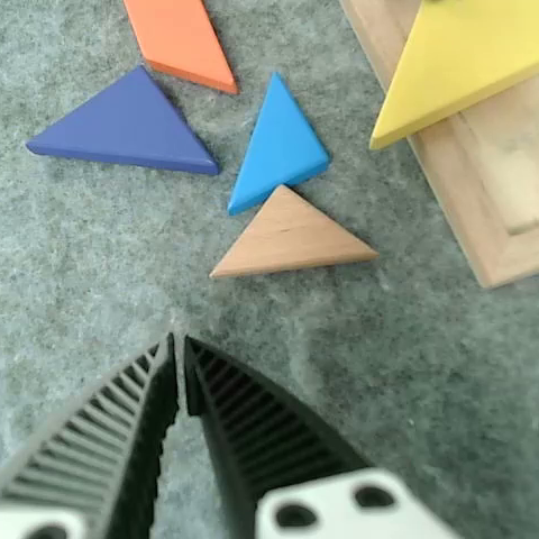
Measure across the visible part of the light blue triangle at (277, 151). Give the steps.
Real span ≈ 2.4 cm
Opposite edges: (248, 142), (326, 168)
Span in the image = √((326 - 248)² + (168 - 142)²) = 82 px
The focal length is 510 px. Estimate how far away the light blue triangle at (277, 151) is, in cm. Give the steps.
Distance from the camera = focal length · real span / span in the image = 510 · 2.4 / 82 = 14.9 cm
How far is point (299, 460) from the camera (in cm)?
8.5
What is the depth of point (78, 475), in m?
0.084
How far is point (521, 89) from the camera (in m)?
0.143
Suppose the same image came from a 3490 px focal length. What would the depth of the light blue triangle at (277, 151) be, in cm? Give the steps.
Distance from the camera = focal length · real span / span in the image = 3490 · 2.4 / 82 = 102.1 cm
